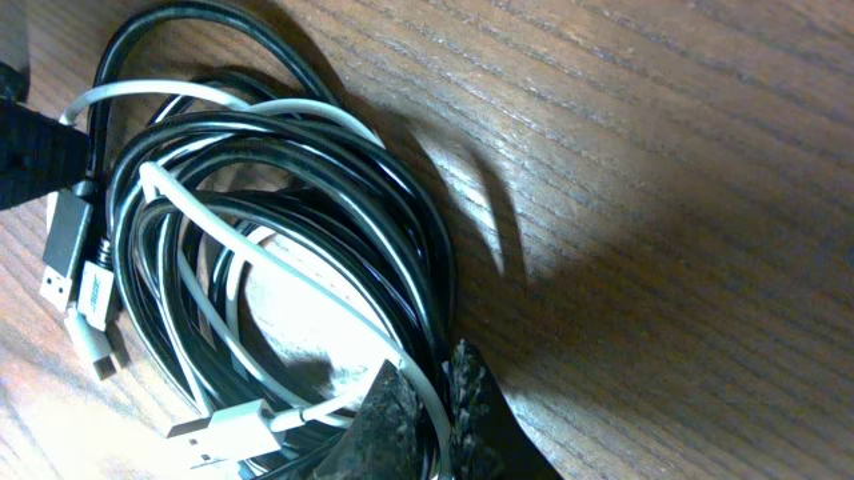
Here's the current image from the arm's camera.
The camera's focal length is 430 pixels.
(1) How far must the end effector travel sideways and vertically to aim directly at the plug seen at (227, 438)?
A) left 4.9 cm, up 2.0 cm
B) right 4.9 cm, down 2.0 cm
C) right 4.9 cm, up 2.0 cm
D) left 4.9 cm, down 2.0 cm
Solution: D
(2) What depth would a depth sensor at the camera report for the plug seen at (227, 438)?
A) 5.3 cm
B) 10.9 cm
Solution: B
